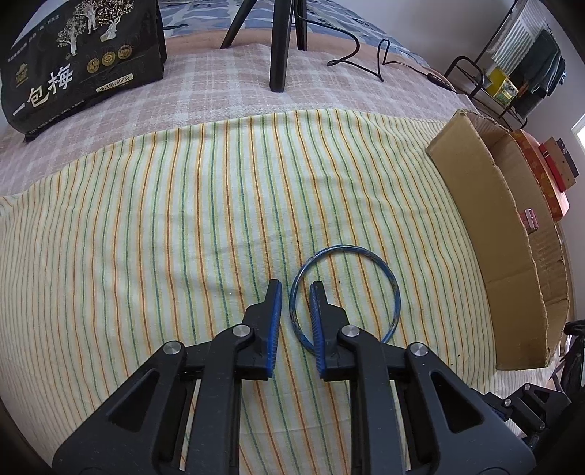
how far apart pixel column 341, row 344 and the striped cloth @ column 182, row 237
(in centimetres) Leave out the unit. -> 9.8
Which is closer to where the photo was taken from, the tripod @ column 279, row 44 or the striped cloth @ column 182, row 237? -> striped cloth
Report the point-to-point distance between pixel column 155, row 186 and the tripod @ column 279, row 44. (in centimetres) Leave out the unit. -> 18.0
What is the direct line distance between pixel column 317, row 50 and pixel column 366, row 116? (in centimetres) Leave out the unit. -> 17.6
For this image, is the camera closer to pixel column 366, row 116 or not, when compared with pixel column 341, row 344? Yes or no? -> no
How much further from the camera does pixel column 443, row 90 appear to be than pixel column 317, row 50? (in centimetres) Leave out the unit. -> 6.4
